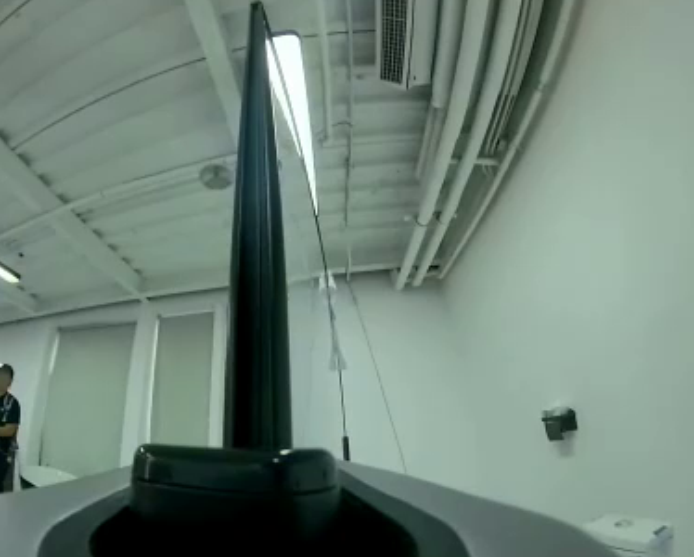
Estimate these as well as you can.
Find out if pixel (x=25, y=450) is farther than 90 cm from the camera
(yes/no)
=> yes
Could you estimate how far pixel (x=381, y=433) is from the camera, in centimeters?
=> about 207 cm
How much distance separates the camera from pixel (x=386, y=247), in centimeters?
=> about 278 cm
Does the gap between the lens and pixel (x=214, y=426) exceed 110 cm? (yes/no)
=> yes
